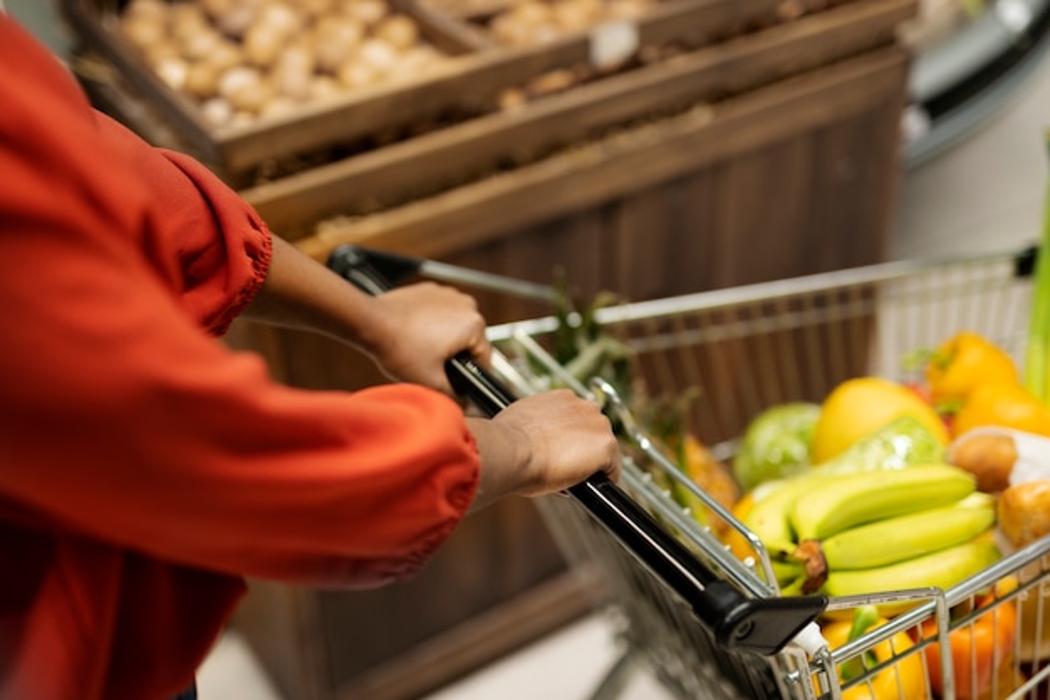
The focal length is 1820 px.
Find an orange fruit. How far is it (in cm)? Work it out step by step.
Position in the image: (868, 413)
Edge pixels: (814, 428), (928, 403)
Size in the image = sqrt((928 - 814)**2 + (428 - 403)**2) = 117 px
Actual size ~ 11.1 cm
Distance = focal length * actual size / size in the image = 1820 * 11.1 / 117 = 172.7 cm
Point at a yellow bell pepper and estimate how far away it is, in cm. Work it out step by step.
Position in the image: (966, 368)
Edge pixels: (926, 378), (1010, 356)
Size in the image = sqrt((1010 - 926)**2 + (378 - 356)**2) = 87 px
Actual size ~ 8.4 cm
Distance = focal length * actual size / size in the image = 1820 * 8.4 / 87 = 175.7 cm
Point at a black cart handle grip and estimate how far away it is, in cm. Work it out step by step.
Position in the image: (628, 514)
Edge pixels: (332, 255), (782, 645)
Size in the image = sqrt((782 - 332)**2 + (645 - 255)**2) = 595 px
Actual size ~ 41.9 cm
Distance = focal length * actual size / size in the image = 1820 * 41.9 / 595 = 128.2 cm
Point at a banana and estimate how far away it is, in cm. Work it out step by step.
Position in the image: (874, 497)
Edge pixels: (789, 517), (973, 477)
Size in the image = sqrt((973 - 789)**2 + (517 - 477)**2) = 188 px
Actual size ~ 16.1 cm
Distance = focal length * actual size / size in the image = 1820 * 16.1 / 188 = 155.9 cm
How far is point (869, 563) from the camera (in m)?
1.556
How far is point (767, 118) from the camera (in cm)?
221.9
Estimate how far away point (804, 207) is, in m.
2.351
